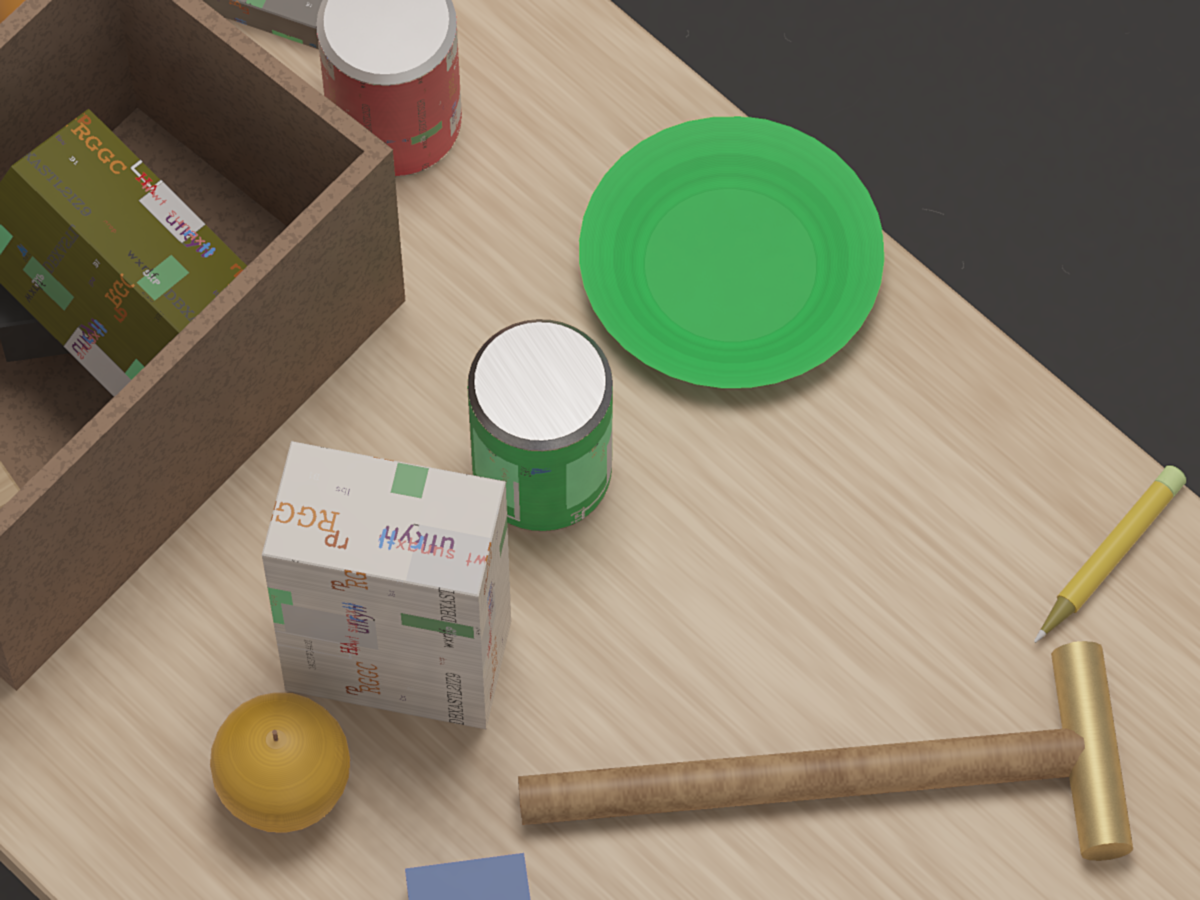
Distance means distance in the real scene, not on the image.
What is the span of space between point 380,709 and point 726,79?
3.967 ft

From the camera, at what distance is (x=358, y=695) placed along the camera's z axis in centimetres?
222.8

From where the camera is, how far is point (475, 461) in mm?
2252

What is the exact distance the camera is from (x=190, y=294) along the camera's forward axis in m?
2.200

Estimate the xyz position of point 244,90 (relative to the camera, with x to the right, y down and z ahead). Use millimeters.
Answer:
(-184, -186, 2243)

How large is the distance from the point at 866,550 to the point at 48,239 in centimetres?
45.6

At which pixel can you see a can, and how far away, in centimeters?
(395, 73), 227.1 centimeters

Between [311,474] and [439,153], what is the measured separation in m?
0.319

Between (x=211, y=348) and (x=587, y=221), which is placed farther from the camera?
(x=587, y=221)

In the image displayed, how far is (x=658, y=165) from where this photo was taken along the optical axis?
235.7cm

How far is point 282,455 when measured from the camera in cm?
230.0

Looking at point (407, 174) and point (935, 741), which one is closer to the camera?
point (935, 741)

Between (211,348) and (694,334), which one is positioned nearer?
(211,348)

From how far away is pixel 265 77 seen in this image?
220.7 cm

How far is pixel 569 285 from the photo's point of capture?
234.3 centimetres

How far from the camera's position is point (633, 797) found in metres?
2.196

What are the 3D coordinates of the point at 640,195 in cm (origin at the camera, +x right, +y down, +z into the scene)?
(2.2, -13.8, 235.3)

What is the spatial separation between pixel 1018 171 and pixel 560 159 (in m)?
1.007

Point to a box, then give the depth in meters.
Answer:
[389,584], 2.083 meters
